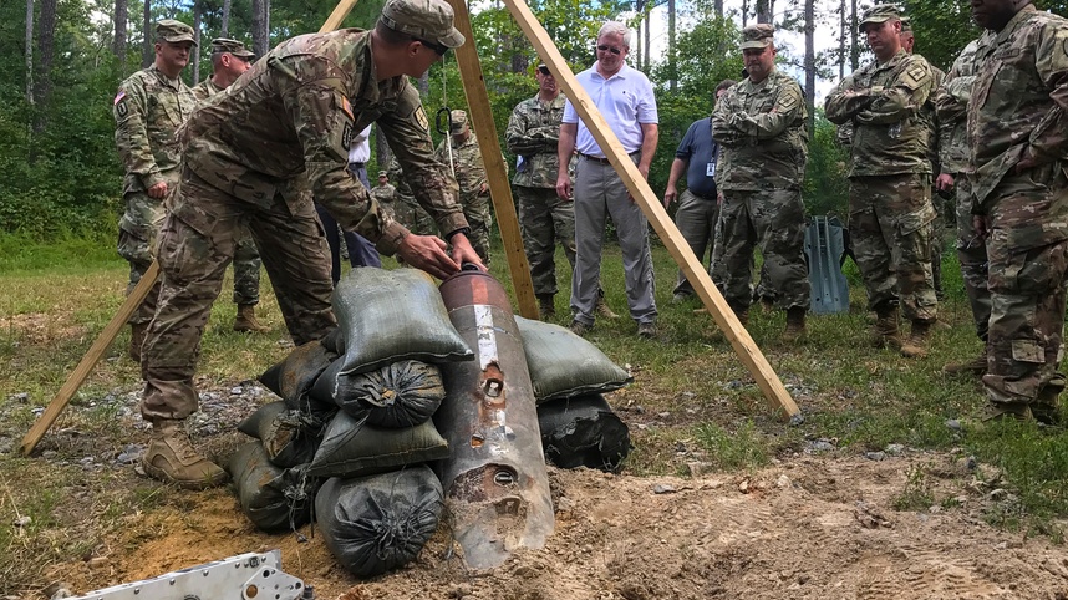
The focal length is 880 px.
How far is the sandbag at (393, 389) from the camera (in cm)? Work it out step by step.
Edge pixels: (331, 394), (445, 394)
True size ≈ 36.2 cm
Size in the image = 445 - 331 = 114 px
Distance = focal length × true size / size in the image = 880 × 36.2 / 114 = 279.4 cm
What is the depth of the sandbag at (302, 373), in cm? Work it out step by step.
Edge pixels: (320, 342), (276, 394)
True size ≈ 27.2 cm
Size in the image = √((320 - 276)² + (394 - 342)²) = 68 px
Distance = focal length × true size / size in the image = 880 × 27.2 / 68 = 352.0 cm
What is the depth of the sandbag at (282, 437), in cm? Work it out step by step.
Edge pixels: (238, 426), (325, 426)
True size ≈ 31.6 cm
Size in the image = 325 - 238 = 87 px
Distance = focal length × true size / size in the image = 880 × 31.6 / 87 = 319.6 cm
